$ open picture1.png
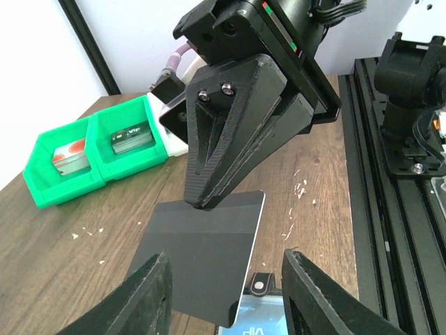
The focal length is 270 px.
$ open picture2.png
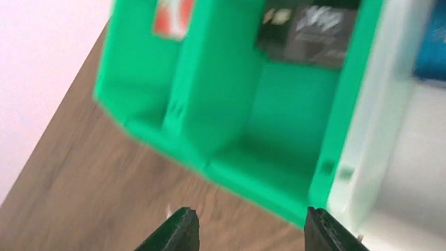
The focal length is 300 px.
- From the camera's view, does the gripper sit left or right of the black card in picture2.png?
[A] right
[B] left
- [B] left
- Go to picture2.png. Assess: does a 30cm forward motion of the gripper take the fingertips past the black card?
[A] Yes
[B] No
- [A] Yes
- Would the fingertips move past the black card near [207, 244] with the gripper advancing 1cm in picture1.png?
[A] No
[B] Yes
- [A] No
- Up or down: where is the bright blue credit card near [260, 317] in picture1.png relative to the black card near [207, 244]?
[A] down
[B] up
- [A] down
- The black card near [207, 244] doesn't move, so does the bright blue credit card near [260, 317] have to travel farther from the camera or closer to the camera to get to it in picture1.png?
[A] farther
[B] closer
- [B] closer
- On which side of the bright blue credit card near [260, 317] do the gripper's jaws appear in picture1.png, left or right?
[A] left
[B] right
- [A] left
